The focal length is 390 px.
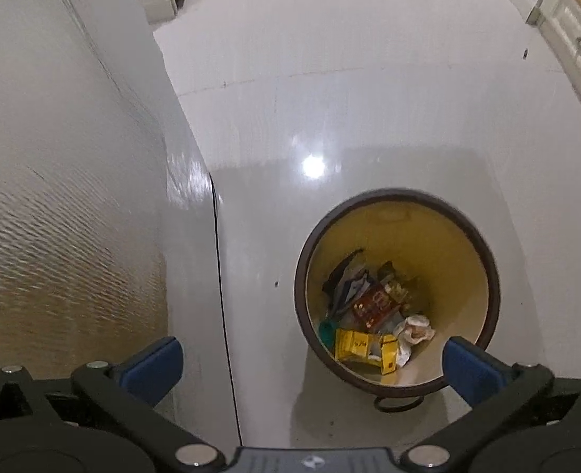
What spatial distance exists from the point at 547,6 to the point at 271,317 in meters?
1.159

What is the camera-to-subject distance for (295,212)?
0.748 meters

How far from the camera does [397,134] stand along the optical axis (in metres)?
0.801

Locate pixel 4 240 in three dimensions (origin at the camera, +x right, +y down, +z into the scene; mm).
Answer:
(-120, 1, 133)

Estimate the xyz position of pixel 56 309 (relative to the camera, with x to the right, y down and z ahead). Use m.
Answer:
(-0.117, 0.035, 0.168)

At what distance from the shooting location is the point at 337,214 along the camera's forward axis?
46.8 centimetres

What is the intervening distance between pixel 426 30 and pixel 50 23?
999 millimetres

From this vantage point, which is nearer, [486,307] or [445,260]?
[486,307]

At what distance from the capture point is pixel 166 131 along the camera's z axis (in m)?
0.409

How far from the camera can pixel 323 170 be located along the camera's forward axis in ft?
2.545

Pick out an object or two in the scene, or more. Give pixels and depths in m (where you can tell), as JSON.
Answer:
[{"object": "red-brown wrapper", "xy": [374, 305], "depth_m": 0.602}, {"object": "textured grey panel", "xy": [24, 128], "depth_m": 0.148}, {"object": "dark ring", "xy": [398, 403]}]

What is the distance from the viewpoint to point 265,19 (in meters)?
0.926

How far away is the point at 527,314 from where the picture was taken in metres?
0.671

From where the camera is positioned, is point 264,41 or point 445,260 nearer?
point 445,260

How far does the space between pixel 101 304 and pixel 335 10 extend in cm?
99.5

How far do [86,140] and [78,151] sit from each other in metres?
0.014

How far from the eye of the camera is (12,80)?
0.134 meters

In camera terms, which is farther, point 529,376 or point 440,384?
point 440,384
